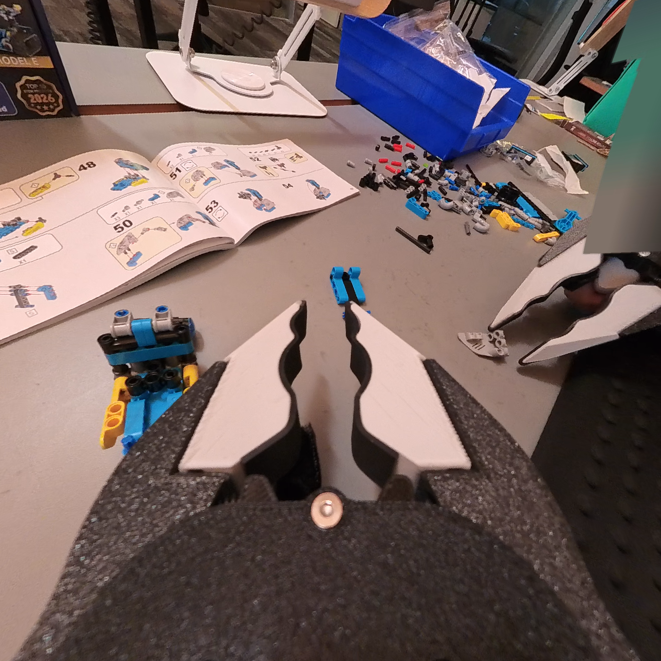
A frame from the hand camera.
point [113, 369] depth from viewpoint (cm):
15
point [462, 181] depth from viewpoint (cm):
42
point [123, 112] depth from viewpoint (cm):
30
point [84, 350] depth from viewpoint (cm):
16
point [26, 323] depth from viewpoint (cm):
16
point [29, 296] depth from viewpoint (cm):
17
